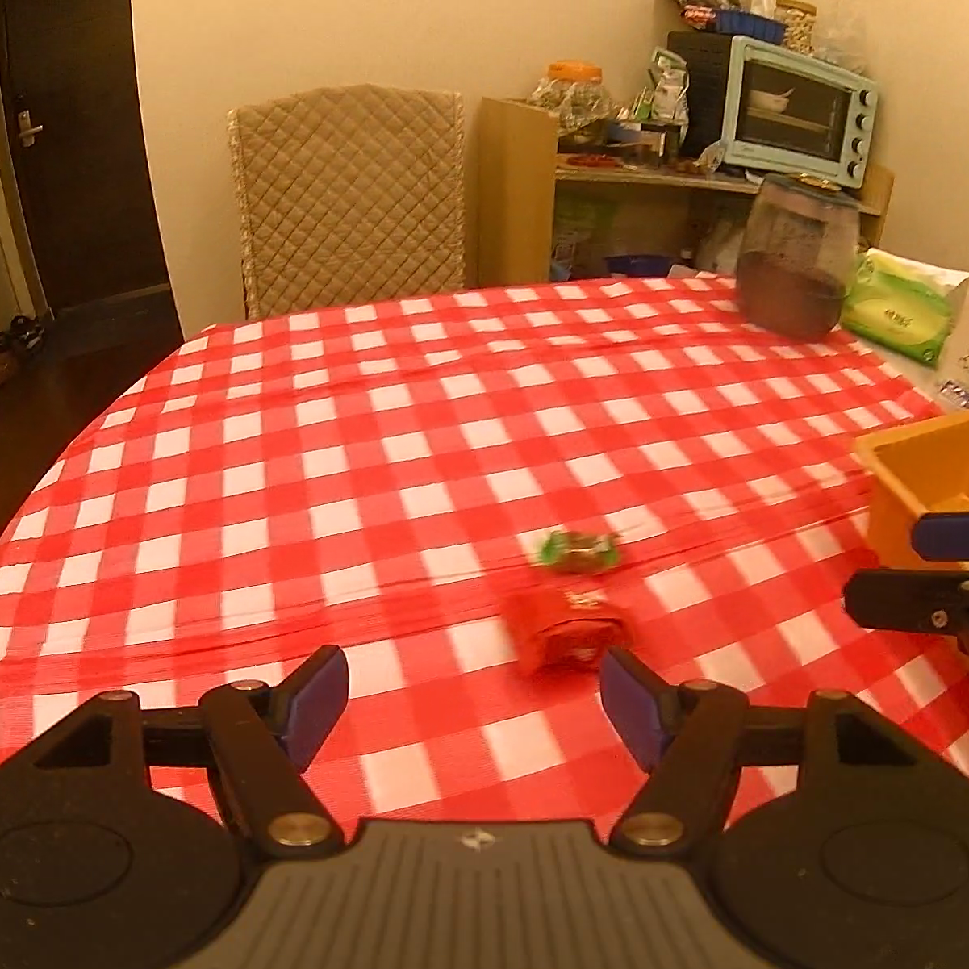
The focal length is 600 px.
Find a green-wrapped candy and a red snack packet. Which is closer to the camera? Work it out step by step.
Green-wrapped candy: at (577, 551), depth ~ 30.8 cm
Red snack packet: at (564, 630), depth ~ 25.7 cm
Depths: 25.7 < 30.8
Closer to the camera: red snack packet
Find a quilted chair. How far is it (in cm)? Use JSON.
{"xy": [352, 193], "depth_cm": 97.5}
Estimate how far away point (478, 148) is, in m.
1.162
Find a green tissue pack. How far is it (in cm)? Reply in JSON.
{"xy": [895, 311], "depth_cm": 54.1}
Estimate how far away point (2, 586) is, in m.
0.290
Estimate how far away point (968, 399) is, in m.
0.432
